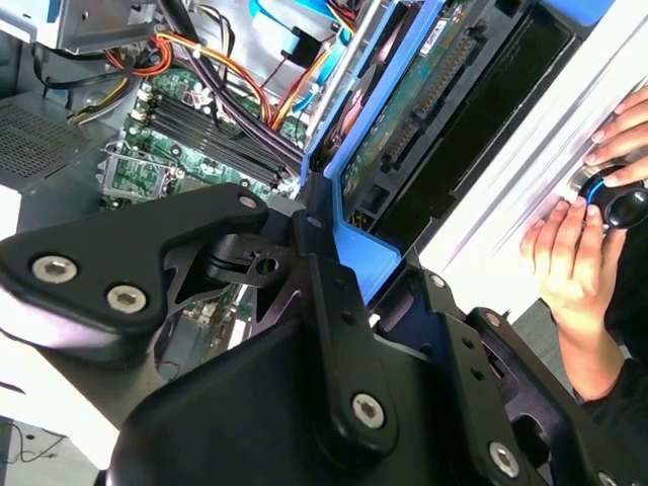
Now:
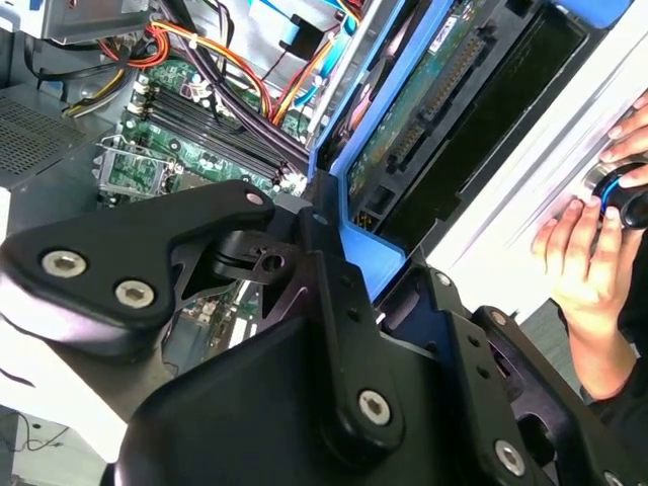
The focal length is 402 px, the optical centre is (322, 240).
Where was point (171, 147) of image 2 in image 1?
[173, 152]
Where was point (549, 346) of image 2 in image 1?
[544, 349]
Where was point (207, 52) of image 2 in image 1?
[209, 61]
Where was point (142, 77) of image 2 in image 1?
[145, 85]
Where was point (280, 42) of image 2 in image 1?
[282, 51]
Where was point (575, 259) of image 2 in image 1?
[561, 258]
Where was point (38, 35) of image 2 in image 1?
[54, 46]
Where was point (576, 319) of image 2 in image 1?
[564, 318]
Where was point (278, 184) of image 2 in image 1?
[276, 188]
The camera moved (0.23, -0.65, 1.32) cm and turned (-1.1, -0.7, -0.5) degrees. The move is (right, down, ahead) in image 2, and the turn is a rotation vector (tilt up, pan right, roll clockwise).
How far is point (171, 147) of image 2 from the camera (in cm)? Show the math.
Match in image 1: (173, 152)
Lens distortion: small
With the camera's turn undone = (173, 152) rotated by (1.1, 0.7, 0.5) degrees = (179, 143)
Shift in x = 179 - 171 = 8 px, too small to triangulate
Depth ≈ 38.8 cm
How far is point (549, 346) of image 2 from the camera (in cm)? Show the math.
Match in image 1: (544, 349)
Lens distortion: small
With the camera's turn undone = (544, 349) rotated by (1.1, 0.7, 0.5) degrees = (548, 343)
Shift in y = 343 - 346 = -3 px, too small to triangulate
Depth ≈ 173.7 cm
